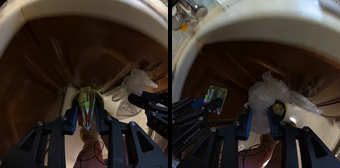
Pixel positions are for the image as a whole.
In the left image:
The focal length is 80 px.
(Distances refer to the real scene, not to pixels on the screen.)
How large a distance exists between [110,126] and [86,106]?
3.6 cm

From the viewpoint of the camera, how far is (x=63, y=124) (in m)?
0.06

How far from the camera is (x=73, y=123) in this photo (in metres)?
0.07

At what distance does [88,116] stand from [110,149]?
0.05 metres

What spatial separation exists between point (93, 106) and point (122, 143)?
0.05 metres

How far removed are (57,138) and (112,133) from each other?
0.04m

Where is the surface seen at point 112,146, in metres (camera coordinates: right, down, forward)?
(0.017, 0.039, 0.036)

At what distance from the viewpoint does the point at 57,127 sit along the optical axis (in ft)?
0.18

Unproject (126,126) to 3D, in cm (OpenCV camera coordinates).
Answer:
(3.6, 3.7, 5.5)

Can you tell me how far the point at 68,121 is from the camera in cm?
6.7

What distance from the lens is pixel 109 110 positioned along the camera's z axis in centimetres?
68.0

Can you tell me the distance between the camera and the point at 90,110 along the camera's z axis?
85mm

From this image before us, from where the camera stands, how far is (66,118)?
6.8cm

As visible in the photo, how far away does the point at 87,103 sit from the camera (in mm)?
87

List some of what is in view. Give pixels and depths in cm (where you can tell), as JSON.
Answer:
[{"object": "crumpled clear plastic bag", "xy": [135, 81]}, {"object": "light floor", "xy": [109, 102], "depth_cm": 69.9}]
